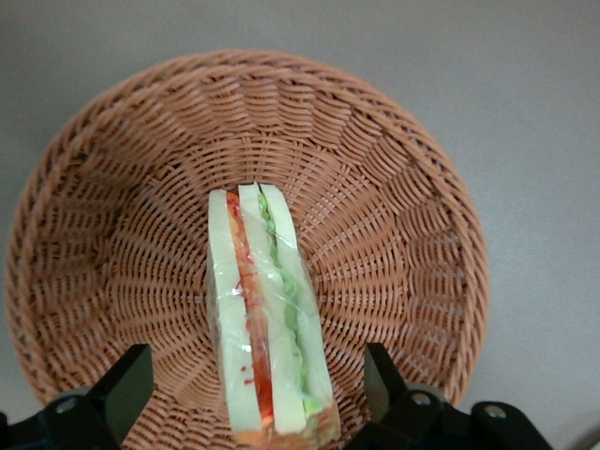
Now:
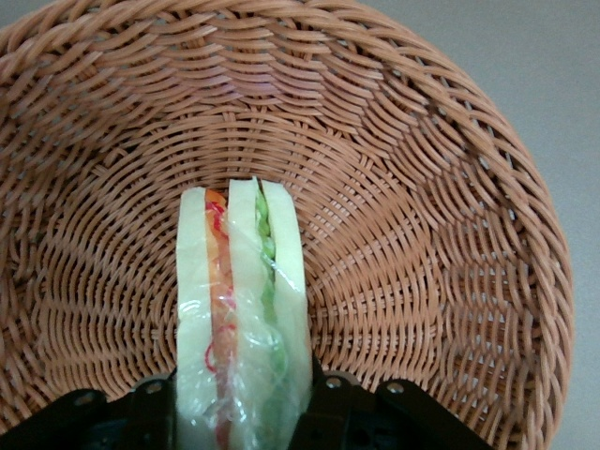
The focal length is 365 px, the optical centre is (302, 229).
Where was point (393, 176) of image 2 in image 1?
[365, 178]
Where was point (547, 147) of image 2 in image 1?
[476, 152]
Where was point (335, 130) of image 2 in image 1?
[322, 147]
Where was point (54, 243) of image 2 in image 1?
[122, 236]
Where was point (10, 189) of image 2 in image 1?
[95, 198]
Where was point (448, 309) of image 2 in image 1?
[411, 273]
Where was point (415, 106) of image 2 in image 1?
[373, 131]
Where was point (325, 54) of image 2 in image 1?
[312, 99]
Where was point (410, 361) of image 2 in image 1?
[384, 312]
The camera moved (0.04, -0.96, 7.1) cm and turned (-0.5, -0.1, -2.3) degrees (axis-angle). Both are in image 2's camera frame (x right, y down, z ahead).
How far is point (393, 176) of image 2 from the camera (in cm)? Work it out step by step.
Match in image 1: (365, 178)
Lens distortion: small
With the camera's turn undone = (365, 178) rotated by (0.5, 0.1, 2.3) degrees = (368, 177)
Shift in x = 368 − 393 = -25 px
Pixels from centre = 368 − 302 = 66 px
Depth = (focal length × move right − pixels from centre × move ahead) / shift = (365 × 0.04 − 66 × 7.1) / (-25) = (14.6 − 468.6) / (-25) = -454 / (-25) = 18.2 cm
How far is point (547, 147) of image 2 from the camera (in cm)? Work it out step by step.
Match in image 1: (476, 152)
Lens distortion: small
With the camera's turn undone = (476, 152) rotated by (0.5, 0.1, 2.3) degrees = (480, 156)
Shift in x = 480 − 547 = -67 px
Pixels from centre = 480 − 302 = 178 px
Depth = (focal length × move right − pixels from centre × move ahead) / shift = (365 × 0.04 − 178 × 7.1) / (-67) = (14.6 − 1263.8) / (-67) = -1249.2 / (-67) = 18.6 cm
